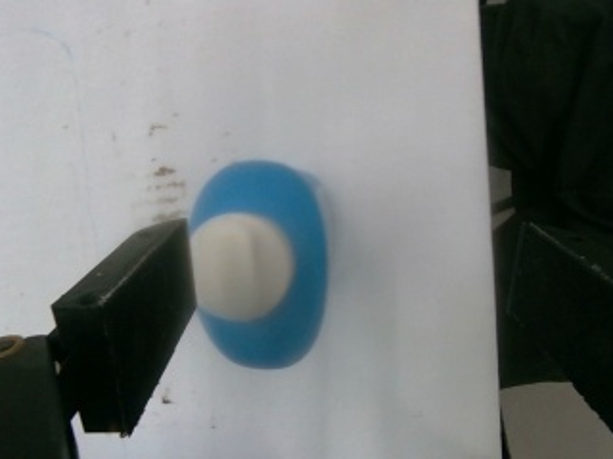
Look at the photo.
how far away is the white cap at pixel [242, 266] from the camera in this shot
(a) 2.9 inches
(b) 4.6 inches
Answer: b
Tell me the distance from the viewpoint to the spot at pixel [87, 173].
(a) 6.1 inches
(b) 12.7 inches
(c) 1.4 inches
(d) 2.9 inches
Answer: b
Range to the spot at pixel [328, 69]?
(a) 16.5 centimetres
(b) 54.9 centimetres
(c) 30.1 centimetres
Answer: c
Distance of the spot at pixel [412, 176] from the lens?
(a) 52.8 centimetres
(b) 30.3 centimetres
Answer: b
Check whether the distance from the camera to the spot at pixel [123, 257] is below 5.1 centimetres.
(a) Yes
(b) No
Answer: b
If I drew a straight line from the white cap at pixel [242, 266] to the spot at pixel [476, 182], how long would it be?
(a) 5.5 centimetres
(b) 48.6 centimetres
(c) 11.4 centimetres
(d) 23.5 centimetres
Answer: d
